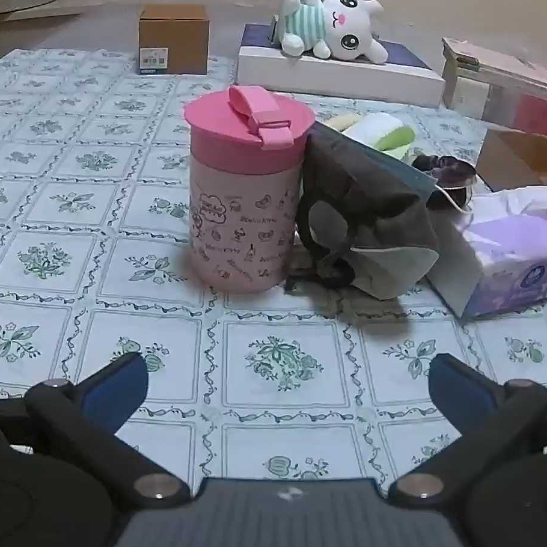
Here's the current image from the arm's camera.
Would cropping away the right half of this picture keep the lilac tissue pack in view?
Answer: no
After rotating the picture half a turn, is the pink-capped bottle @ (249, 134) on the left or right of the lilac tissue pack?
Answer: right
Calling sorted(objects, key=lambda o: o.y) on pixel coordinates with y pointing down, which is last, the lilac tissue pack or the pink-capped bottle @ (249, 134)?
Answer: the lilac tissue pack
